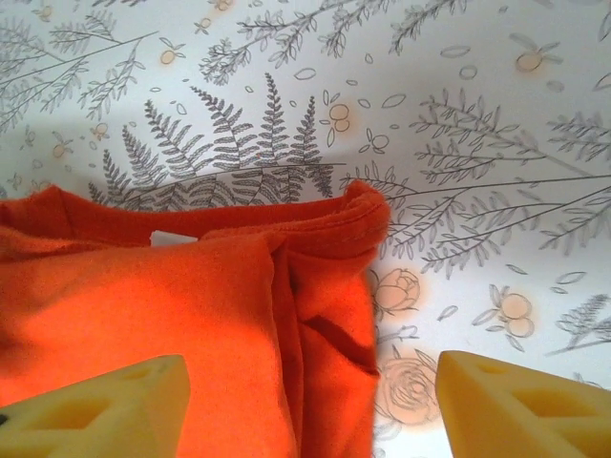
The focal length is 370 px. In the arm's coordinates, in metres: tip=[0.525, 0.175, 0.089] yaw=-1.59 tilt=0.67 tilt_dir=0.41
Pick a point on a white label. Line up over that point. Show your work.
White label: at (159, 238)
Where the gripper would land: (356, 340)
Error right in the image ≈ -0.092 m
Error up in the image ≈ 0.045 m
Image right, in the arm's axes = (cos(yaw), sin(yaw)) = (cos(-1.59), sin(-1.59)) = (-0.019, -1.000)
Image up, in the arm's axes = (-sin(yaw), cos(yaw)) = (1.000, -0.019)
Move = error right × image right + error up × image up = -0.092 × (-0.019, -1.000) + 0.045 × (1.000, -0.019) = (0.047, 0.091) m
Goal = tip + move = (0.525, 0.175) + (0.047, 0.091) = (0.572, 0.266) m
Distance to move = √(0.047² + 0.091²) = 0.102 m
Lined up before the move (within 0.02 m)? 0.102 ≥ 0.02, so no
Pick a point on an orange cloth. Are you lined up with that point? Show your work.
Orange cloth: at (262, 302)
Where the gripper would land: (356, 340)
Error right in the image ≈ -0.023 m
Error up in the image ≈ 0.017 m
Image right, in the arm's axes = (cos(yaw), sin(yaw)) = (cos(-1.59), sin(-1.59)) = (-0.019, -1.000)
Image up, in the arm's axes = (-sin(yaw), cos(yaw)) = (1.000, -0.019)
Move = error right × image right + error up × image up = -0.023 × (-0.019, -1.000) + 0.017 × (1.000, -0.019) = (0.017, 0.023) m
Goal = tip + move = (0.525, 0.175) + (0.017, 0.023) = (0.542, 0.198) m
Distance to move = √(0.017² + 0.023²) = 0.029 m
Lined up (within 0.02 m)? 0.029 ≥ 0.02, so no
